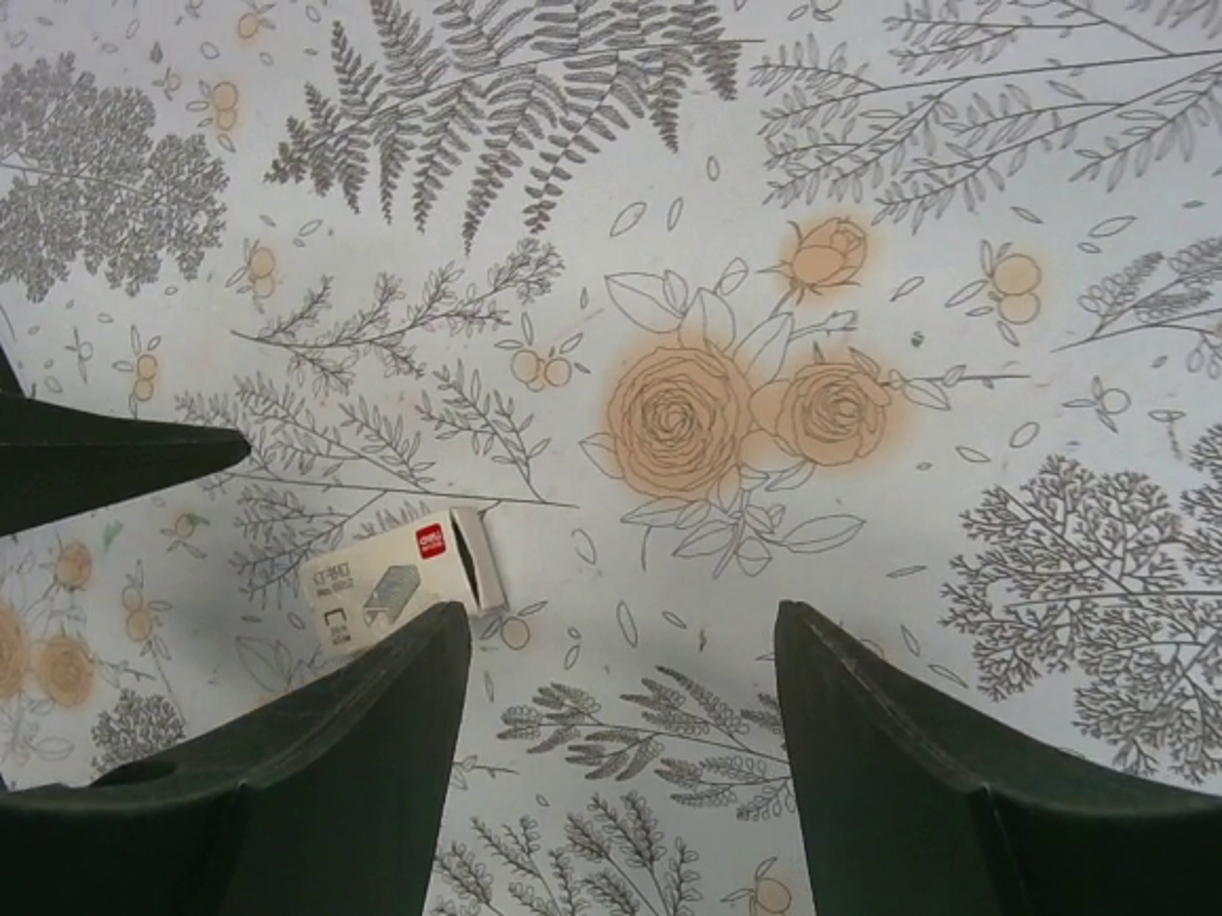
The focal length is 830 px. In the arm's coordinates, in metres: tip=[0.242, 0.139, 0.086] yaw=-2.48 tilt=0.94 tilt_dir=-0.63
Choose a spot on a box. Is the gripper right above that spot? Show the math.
Box: pixel (402, 585)
Going straight down, the gripper lands at: (724, 593)
Gap right in the picture ≈ -0.088 m
Gap up in the picture ≈ 0.001 m
Picture right, in the arm's axes = (cos(yaw), sin(yaw)) = (cos(-2.48), sin(-2.48)) = (-0.789, -0.614)
Picture up, in the arm's axes = (-sin(yaw), cos(yaw)) = (0.614, -0.789)
Move = gap right * picture right + gap up * picture up = -0.088 * (-0.789, -0.614) + 0.001 * (0.614, -0.789) = (0.070, 0.053) m
Goal = tip + move = (0.242, 0.139) + (0.070, 0.053) = (0.312, 0.192) m
Length of the move = sqrt(0.070^2 + 0.053^2) = 0.088 m
Lined up (within 0.02 m)? 0.088 >= 0.02, so no
